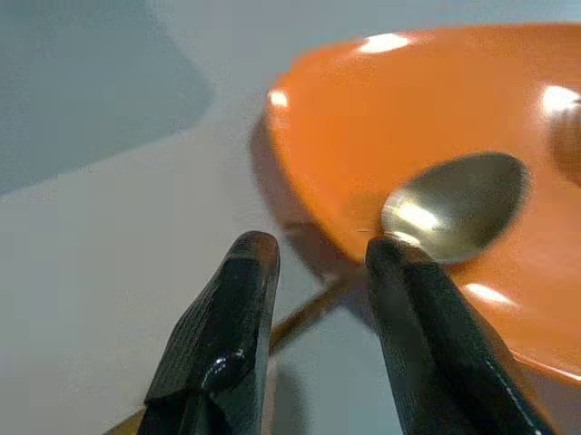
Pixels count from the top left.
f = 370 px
<question>Need depth of pixel column 345, row 309 from the camera.
A. 13.0 cm B. 28.2 cm C. 6.0 cm D. 61.2 cm</question>
<answer>A.</answer>
<question>please estimate depth for pixel column 283, row 173
A. 101.6 cm B. 16.9 cm C. 30.7 cm D. 55.9 cm</question>
<answer>B.</answer>
<question>Check whether the distance from the camera to pixel column 300, row 111 is below 10 cm.
A. Yes B. No</question>
<answer>B.</answer>
<question>Looking from the camera, how much further away is pixel column 470, row 203 than pixel column 237, row 256?
A. 9.0 cm B. 6.0 cm</question>
<answer>B.</answer>
<question>From the camera's point of view, how much farther is pixel column 224, row 111 than pixel column 64, row 229?
A. 4.3 cm B. 2.6 cm</question>
<answer>A.</answer>
